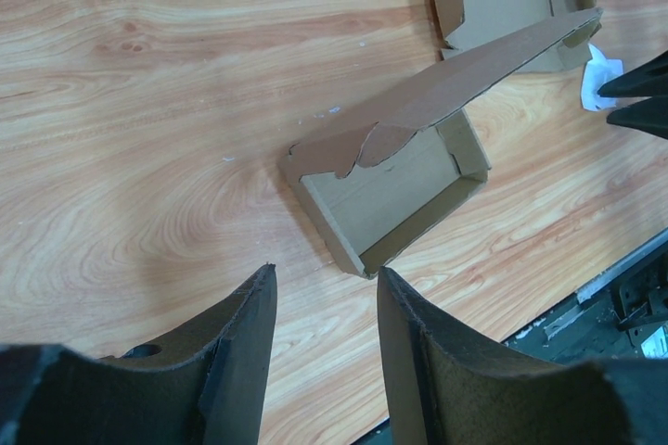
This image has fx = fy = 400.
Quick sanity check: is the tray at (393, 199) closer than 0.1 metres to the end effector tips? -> no
